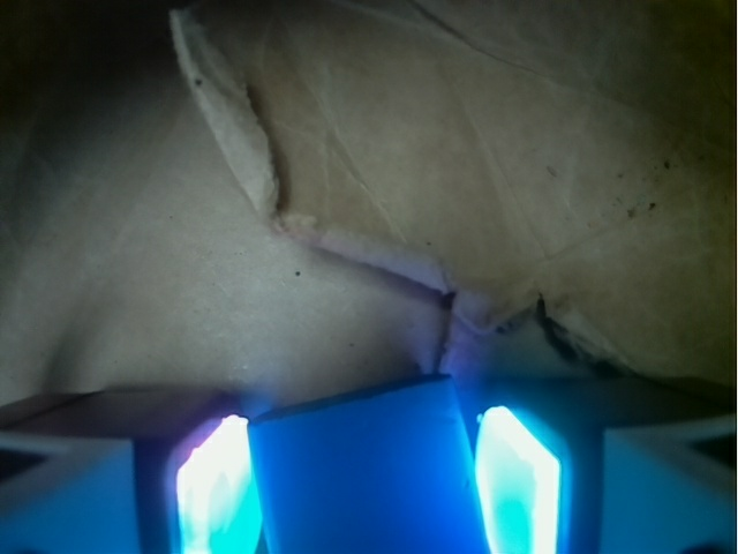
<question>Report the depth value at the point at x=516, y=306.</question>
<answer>63 millimetres</answer>
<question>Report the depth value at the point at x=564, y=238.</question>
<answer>68 millimetres</answer>
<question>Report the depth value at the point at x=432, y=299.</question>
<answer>66 millimetres</answer>
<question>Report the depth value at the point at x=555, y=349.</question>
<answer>65 millimetres</answer>
